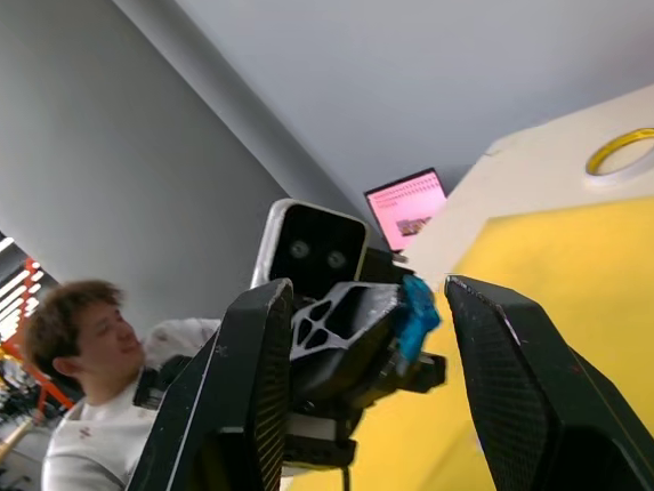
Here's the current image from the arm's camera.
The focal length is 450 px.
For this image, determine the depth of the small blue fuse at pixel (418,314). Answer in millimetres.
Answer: The small blue fuse at pixel (418,314) sits about 99 millimetres away.
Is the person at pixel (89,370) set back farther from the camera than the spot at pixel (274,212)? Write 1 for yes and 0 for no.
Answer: 1
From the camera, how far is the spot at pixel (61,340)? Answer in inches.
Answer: Approximately 33.1 inches.
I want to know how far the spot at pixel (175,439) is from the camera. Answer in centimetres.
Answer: Depth: 5.9 centimetres.
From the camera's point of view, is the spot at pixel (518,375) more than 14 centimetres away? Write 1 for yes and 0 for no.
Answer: 0
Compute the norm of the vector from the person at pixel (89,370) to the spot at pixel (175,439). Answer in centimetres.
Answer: ~93.3 centimetres
